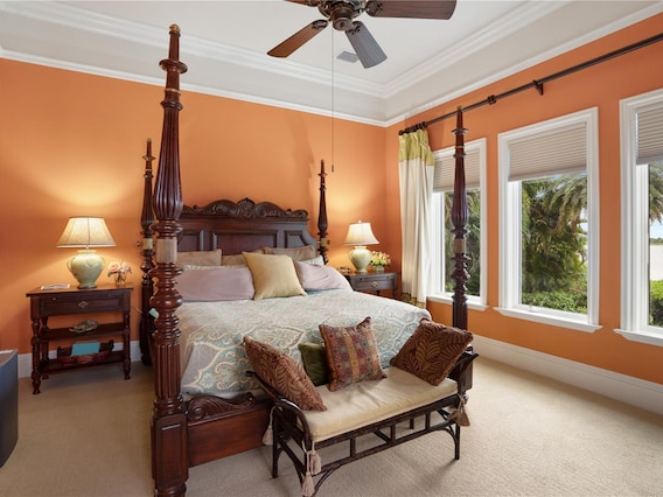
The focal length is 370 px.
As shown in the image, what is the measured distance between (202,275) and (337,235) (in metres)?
2.33

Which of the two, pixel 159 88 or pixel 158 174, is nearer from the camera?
pixel 158 174

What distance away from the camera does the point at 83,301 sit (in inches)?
129

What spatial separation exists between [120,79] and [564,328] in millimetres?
4932

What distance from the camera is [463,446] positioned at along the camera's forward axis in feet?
7.76

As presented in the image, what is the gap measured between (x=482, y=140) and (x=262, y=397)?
3455 mm

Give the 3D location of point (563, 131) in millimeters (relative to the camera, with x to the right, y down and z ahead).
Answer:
(2098, -1063, 3388)

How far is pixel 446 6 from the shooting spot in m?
2.09

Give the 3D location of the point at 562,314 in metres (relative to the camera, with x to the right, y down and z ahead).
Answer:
(2.16, 0.62, 3.51)

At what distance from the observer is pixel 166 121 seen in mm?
1859

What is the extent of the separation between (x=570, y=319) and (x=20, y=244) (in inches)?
202

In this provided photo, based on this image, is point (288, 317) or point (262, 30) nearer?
point (288, 317)

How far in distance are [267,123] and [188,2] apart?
151 centimetres

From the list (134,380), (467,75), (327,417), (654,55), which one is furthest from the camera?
(467,75)

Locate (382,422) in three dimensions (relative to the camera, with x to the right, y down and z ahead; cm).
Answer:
(26, 91, 195)

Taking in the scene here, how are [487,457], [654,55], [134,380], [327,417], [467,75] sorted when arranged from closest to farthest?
[327,417] < [487,457] < [654,55] < [134,380] < [467,75]

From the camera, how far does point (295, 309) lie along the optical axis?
2.76 m

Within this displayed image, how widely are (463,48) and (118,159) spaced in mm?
3872

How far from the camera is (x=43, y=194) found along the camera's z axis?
355cm

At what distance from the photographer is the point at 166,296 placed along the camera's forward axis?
1806mm

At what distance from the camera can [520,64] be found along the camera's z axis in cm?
365

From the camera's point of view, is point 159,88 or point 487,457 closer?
point 487,457

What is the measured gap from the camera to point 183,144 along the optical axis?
412cm
